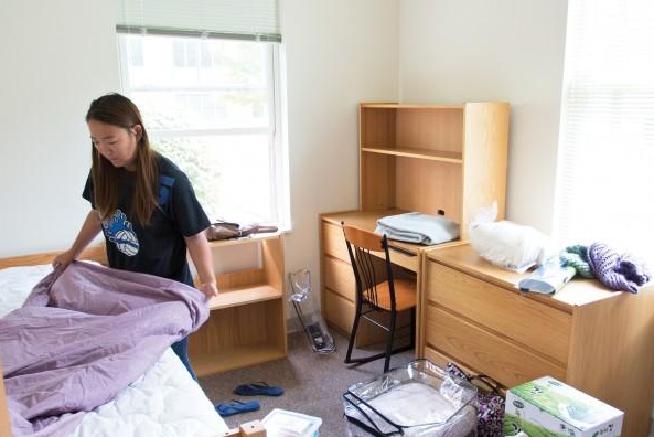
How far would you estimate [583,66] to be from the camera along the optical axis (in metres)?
2.88

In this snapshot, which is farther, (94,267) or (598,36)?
(598,36)

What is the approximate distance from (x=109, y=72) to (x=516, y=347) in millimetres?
2388

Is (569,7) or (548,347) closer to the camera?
(548,347)

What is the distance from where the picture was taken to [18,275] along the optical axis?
2825mm

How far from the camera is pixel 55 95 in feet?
10.2

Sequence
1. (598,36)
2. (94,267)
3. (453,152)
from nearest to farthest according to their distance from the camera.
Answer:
(94,267)
(598,36)
(453,152)

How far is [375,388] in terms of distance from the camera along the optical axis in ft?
7.65

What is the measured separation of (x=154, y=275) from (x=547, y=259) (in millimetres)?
1679

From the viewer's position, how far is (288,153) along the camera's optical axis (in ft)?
12.2

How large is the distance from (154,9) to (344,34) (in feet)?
3.71

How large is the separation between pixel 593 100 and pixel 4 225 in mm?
2874

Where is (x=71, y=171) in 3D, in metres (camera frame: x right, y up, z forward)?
(-1.32, 0.23, 3.18)

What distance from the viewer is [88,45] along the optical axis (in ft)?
10.3

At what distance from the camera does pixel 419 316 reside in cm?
316

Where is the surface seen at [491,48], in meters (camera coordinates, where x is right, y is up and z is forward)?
(0.86, 0.88, 3.31)

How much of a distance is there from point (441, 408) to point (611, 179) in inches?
53.3

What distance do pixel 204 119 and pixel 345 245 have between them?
1088mm

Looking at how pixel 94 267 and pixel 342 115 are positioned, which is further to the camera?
pixel 342 115

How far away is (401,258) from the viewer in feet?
10.5

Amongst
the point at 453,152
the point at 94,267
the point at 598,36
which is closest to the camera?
the point at 94,267

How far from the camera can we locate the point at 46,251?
10.4ft

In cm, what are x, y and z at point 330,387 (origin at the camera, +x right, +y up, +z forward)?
(2, -88, 311)
